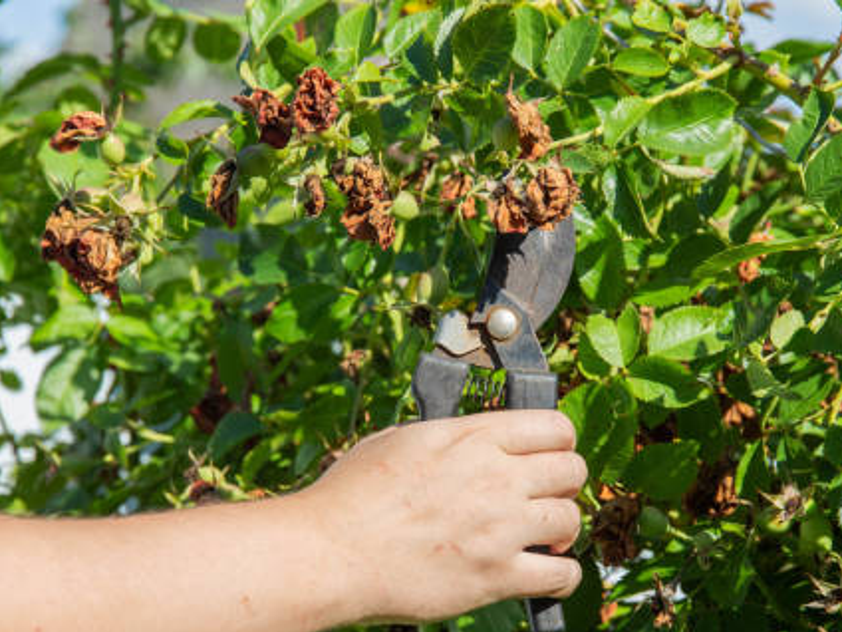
Query: Could you estimate how far the spot at x=588, y=267 is from the camera?
Result: 0.960 m
Query: Between the black handle at x=547, y=402 and the metal blade at x=531, y=269, what's the distance?
Result: 0.071 m
Query: What's the depth of the black handle at x=547, y=402 in this frame?
Result: 0.884 m
Query: Report the depth value at the metal blade at x=531, y=269.
Result: 0.898 m
Query: Let me know the depth of the pruning shears.
Result: 0.892 m
